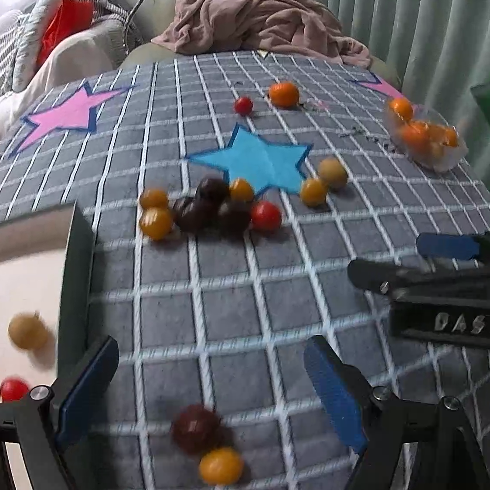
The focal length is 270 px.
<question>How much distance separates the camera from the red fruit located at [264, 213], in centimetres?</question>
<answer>18 cm</answer>
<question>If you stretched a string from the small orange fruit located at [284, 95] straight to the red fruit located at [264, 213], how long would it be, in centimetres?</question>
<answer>20 cm</answer>
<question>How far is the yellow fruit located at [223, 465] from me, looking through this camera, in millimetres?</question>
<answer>102 mm</answer>
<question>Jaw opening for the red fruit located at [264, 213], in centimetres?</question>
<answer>2 cm</answer>
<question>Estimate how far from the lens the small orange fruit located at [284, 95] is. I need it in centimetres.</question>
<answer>27 cm</answer>
